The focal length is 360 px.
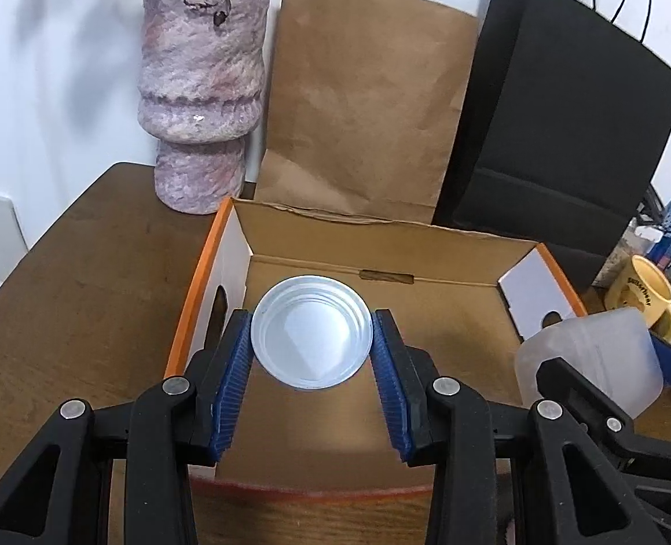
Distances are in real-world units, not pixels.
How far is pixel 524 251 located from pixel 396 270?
14.5cm

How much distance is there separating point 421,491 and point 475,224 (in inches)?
10.89

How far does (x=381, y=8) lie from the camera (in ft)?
0.864

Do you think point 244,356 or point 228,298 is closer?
point 244,356

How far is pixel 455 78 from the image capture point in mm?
302

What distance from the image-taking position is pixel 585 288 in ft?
1.339

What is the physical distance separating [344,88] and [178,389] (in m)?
0.321

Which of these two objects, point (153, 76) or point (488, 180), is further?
point (488, 180)

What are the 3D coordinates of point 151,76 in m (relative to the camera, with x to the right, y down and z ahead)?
(-0.163, -0.170, 0.250)

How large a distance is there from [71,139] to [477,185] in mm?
565

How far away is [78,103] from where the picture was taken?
371mm

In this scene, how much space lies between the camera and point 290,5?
276 mm

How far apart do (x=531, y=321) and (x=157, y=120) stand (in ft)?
1.345

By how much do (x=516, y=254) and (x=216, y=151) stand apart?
0.333 m

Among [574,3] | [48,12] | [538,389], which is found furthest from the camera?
[48,12]

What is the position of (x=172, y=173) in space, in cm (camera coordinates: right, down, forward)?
(-16.9, -9.9, 33.2)

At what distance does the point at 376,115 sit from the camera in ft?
1.067

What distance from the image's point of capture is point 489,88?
0.281m

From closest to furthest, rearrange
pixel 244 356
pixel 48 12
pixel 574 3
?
pixel 244 356 < pixel 574 3 < pixel 48 12

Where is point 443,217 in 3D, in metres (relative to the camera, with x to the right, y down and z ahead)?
(0.118, -0.057, 0.371)

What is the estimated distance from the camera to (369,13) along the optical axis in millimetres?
268

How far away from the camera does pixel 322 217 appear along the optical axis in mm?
306

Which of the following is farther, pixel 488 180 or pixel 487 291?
pixel 487 291
